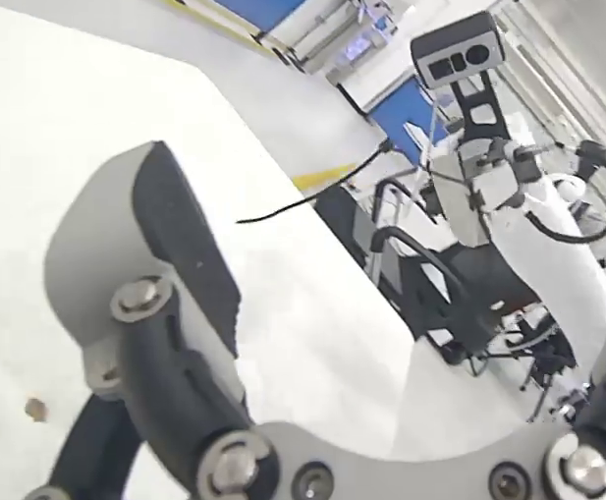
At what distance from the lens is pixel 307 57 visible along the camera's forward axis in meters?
4.497

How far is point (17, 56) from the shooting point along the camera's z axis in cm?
46.1

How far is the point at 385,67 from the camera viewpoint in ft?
13.559

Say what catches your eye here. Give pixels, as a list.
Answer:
- zip tie [304,196]

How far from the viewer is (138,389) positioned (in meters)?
0.079

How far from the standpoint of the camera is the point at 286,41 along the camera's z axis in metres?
4.322

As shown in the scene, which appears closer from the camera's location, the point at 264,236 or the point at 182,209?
the point at 182,209

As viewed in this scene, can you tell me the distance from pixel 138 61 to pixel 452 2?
3572mm

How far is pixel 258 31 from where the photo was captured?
397.9 cm

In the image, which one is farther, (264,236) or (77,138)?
(264,236)

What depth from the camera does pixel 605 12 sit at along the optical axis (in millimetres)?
4117

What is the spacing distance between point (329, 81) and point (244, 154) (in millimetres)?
4416

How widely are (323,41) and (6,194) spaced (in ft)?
14.852

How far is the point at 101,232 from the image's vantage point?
90mm

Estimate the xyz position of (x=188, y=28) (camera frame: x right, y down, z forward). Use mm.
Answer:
(-739, -1371, 2935)

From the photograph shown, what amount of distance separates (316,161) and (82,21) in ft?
4.924

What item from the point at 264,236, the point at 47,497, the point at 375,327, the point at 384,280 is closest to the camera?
the point at 47,497

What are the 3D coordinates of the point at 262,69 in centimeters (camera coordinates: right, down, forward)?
(-34.1, -141.1, 366.5)
